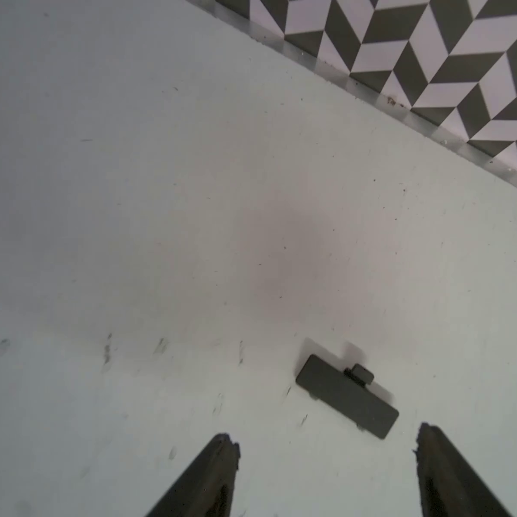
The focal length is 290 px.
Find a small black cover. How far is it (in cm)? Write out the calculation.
Position in the image: (347, 400)
Edge pixels: (306, 361), (395, 419)
Size in pixels = √((395 − 306)² + (419 − 361)²) = 106 px
True size ≈ 6.5 cm
Distance from the camera = focal length × true size ÷ size in pixels = 290 × 6.5 ÷ 106 = 17.8 cm
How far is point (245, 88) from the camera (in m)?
0.20
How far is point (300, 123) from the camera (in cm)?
20.4
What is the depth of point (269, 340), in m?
0.17
